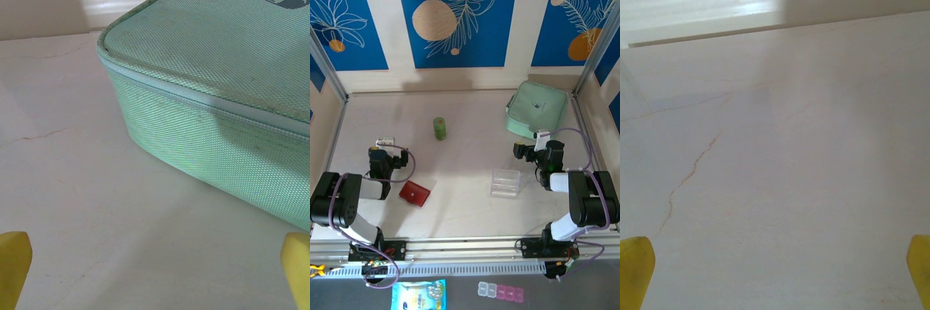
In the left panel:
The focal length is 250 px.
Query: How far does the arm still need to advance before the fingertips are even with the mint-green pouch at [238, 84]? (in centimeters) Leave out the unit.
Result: 6
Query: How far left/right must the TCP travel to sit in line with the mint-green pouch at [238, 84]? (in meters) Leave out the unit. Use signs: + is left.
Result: -0.04
